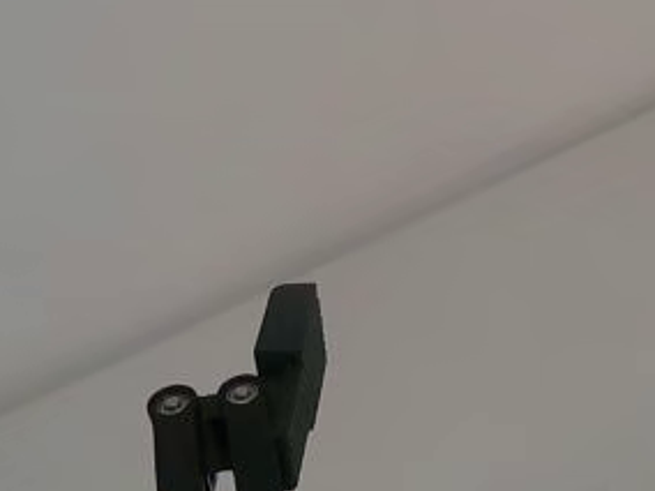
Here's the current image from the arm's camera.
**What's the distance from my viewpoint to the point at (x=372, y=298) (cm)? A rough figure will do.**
Approximately 39 cm.

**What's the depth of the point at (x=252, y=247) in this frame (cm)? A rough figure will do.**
Approximately 42 cm.

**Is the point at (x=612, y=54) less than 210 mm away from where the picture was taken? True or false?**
False.

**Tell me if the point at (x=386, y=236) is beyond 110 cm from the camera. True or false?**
False.

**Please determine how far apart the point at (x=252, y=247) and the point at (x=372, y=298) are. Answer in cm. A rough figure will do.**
Approximately 7 cm.

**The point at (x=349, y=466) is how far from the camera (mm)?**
Approximately 306 mm.

